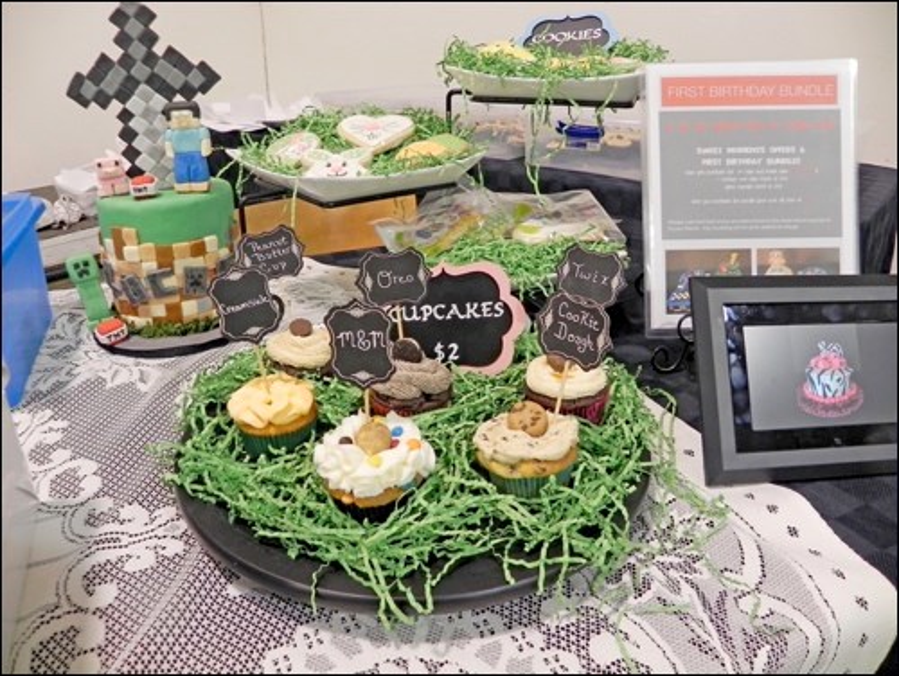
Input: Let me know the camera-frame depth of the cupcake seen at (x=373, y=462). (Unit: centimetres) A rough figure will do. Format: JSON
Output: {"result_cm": 102}
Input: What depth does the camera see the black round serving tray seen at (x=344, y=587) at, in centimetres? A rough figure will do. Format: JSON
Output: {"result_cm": 96}
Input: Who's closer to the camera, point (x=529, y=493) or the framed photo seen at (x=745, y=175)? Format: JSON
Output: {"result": "point (x=529, y=493)"}
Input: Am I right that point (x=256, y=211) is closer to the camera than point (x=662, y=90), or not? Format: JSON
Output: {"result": false}
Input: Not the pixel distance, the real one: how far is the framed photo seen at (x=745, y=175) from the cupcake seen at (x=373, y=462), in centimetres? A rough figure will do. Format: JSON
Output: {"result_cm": 49}
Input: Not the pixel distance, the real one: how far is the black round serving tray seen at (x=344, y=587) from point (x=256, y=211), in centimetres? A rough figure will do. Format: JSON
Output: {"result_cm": 64}
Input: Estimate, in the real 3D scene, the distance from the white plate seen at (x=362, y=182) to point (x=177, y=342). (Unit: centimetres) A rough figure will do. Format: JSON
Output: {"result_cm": 25}
